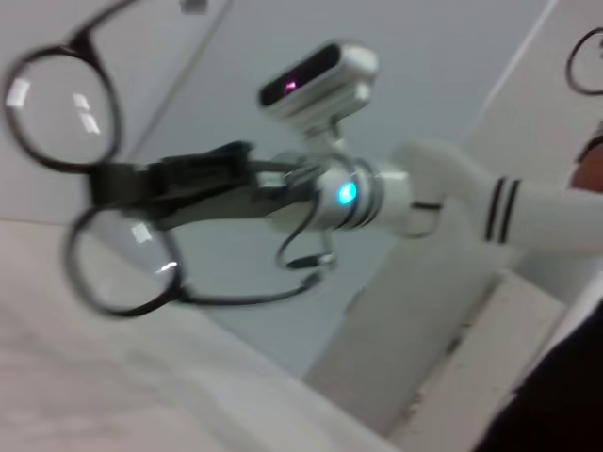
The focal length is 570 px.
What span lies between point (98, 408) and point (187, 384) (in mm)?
141

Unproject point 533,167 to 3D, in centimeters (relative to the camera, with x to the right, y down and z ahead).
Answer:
(70.3, -18.2, 170.6)

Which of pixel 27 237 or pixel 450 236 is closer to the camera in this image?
pixel 27 237

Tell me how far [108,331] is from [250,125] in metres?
0.375

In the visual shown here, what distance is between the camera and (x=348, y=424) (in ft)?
2.434

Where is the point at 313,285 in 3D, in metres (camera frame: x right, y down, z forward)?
(0.025, 0.078, 0.783)

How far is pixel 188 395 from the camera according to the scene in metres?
0.533

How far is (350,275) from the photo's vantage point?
2.595ft

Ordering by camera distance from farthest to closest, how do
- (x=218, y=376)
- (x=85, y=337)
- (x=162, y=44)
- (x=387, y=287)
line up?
(x=387, y=287) → (x=162, y=44) → (x=218, y=376) → (x=85, y=337)

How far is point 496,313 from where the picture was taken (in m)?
1.756

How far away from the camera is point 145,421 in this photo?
1.457ft

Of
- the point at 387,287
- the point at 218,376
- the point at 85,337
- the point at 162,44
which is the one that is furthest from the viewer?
the point at 387,287

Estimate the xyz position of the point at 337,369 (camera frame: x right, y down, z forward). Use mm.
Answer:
(123, 408, 1664)

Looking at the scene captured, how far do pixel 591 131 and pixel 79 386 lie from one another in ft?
5.730

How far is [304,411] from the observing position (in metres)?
0.684

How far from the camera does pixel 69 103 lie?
64.6 centimetres

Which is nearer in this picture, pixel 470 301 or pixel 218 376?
pixel 218 376

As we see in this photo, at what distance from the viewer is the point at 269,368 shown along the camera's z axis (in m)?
0.764

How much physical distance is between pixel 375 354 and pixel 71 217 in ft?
3.662

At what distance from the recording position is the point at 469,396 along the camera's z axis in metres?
1.717

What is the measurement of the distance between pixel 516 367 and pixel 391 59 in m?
1.232

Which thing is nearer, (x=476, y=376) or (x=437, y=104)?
(x=437, y=104)

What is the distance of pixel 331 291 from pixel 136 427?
0.406 meters
